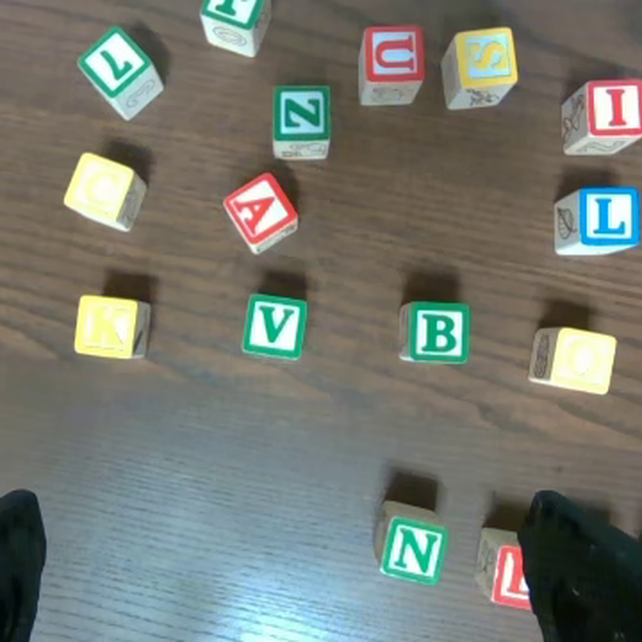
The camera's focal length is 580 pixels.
### Which direction on screen, down or up, brings the red-lettered cube @ 259,207 to the yellow block @ 104,330?
down

### For the yellow cube @ 571,357 to reach the red-lettered cube @ 259,207, which vertical direction in the image does it need to move?
up

### Need to move the gripper away from the yellow cube @ 571,357 — which way sideways should it go?
left

